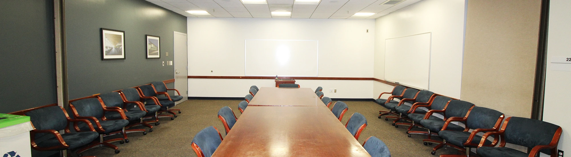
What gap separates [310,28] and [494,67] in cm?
517

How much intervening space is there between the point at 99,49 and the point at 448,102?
565 centimetres

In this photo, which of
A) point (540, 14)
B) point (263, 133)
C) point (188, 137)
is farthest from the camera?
point (188, 137)

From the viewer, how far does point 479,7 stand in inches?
158

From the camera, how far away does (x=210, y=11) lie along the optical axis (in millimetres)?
7184

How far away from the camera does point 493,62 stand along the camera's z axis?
3.76 m

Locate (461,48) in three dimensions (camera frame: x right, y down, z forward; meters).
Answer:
(2.76, -0.47, 4.43)

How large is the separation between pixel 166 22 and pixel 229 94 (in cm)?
270

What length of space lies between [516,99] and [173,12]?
284 inches

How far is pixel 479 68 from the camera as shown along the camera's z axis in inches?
158

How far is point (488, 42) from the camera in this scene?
151 inches

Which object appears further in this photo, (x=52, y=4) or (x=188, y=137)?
(x=188, y=137)

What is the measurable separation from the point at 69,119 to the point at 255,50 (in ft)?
17.3

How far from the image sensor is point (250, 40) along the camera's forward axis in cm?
827

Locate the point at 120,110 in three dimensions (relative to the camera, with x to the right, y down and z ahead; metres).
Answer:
(-2.47, 0.48, 4.22)

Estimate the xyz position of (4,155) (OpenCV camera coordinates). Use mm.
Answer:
(-2405, 661, 2412)

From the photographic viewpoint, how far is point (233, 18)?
27.0 feet

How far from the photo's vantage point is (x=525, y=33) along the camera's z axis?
3.25 m

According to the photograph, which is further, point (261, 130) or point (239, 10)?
point (239, 10)

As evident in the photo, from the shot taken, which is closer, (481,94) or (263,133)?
(263,133)

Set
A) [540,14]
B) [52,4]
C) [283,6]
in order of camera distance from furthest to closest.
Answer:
[283,6] > [52,4] > [540,14]

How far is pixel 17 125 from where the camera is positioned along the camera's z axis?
2539 millimetres

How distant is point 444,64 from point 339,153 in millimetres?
3780
